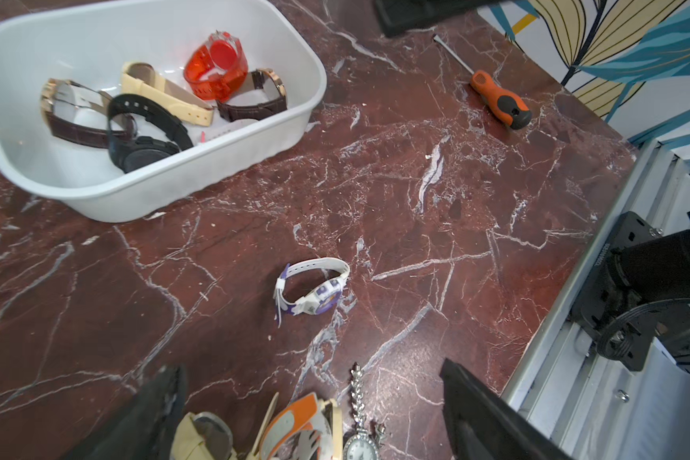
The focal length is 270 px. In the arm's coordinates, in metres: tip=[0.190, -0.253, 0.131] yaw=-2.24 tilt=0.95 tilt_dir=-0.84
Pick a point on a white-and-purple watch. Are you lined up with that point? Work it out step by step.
White-and-purple watch: at (324, 297)
Where the gripper would land if lowered straight down: (275, 369)
Gap right in the image ≈ 0.031 m
Gap up in the image ≈ 0.045 m
Image right, in the arm's axes = (cos(yaw), sin(yaw)) = (cos(-2.24), sin(-2.24)) = (-0.620, -0.784)
Image up, in the arm's axes = (-sin(yaw), cos(yaw)) = (0.784, -0.620)
Move = gap right · image right + gap up · image up = 0.031 · (-0.620, -0.784) + 0.045 · (0.784, -0.620) = (0.016, -0.052) m
Target = tip + move = (0.190, -0.253) + (0.016, -0.052) = (0.206, -0.305) m
Distance to move = √(0.016² + (-0.052)²) = 0.054 m
Lined up (within 0.02 m)? 0.054 ≥ 0.02, so no
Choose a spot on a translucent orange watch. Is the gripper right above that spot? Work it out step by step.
Translucent orange watch: at (216, 63)
Where the gripper would land if lowered straight down: (275, 369)
Gap right in the image ≈ -0.082 m
Gap up in the image ≈ 0.271 m
Image right, in the arm's axes = (cos(yaw), sin(yaw)) = (cos(-2.24), sin(-2.24)) = (-0.620, -0.784)
Image up, in the arm's axes = (-sin(yaw), cos(yaw)) = (0.784, -0.620)
Move = gap right · image right + gap up · image up = -0.082 · (-0.620, -0.784) + 0.271 · (0.784, -0.620) = (0.263, -0.104) m
Target = tip + move = (0.190, -0.253) + (0.263, -0.104) = (0.453, -0.357) m
Distance to move = √(0.263² + (-0.104)²) = 0.283 m
Lined up (within 0.02 m)? 0.283 ≥ 0.02, so no
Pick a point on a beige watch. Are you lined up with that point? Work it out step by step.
Beige watch: at (143, 81)
Where the gripper would land if lowered straight down: (275, 369)
Gap right in the image ≈ -0.134 m
Gap up in the image ≈ 0.213 m
Image right, in the arm's axes = (cos(yaw), sin(yaw)) = (cos(-2.24), sin(-2.24)) = (-0.620, -0.784)
Image up, in the arm's axes = (-sin(yaw), cos(yaw)) = (0.784, -0.620)
Move = gap right · image right + gap up · image up = -0.134 · (-0.620, -0.784) + 0.213 · (0.784, -0.620) = (0.250, -0.027) m
Target = tip + move = (0.190, -0.253) + (0.250, -0.027) = (0.440, -0.280) m
Distance to move = √(0.250² + (-0.027)²) = 0.251 m
Lined up (within 0.02 m)? 0.251 ≥ 0.02, so no
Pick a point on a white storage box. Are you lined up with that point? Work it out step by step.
White storage box: at (77, 44)
Where the gripper would land if lowered straight down: (275, 369)
Gap right in the image ≈ -0.188 m
Gap up in the image ≈ 0.233 m
Image right, in the arm's axes = (cos(yaw), sin(yaw)) = (cos(-2.24), sin(-2.24)) = (-0.620, -0.784)
Image up, in the arm's axes = (-sin(yaw), cos(yaw)) = (0.784, -0.620)
Move = gap right · image right + gap up · image up = -0.188 · (-0.620, -0.784) + 0.233 · (0.784, -0.620) = (0.299, 0.003) m
Target = tip + move = (0.190, -0.253) + (0.299, 0.003) = (0.489, -0.250) m
Distance to move = √(0.299² + 0.003²) = 0.299 m
Lined up (within 0.02 m)? 0.299 ≥ 0.02, so no
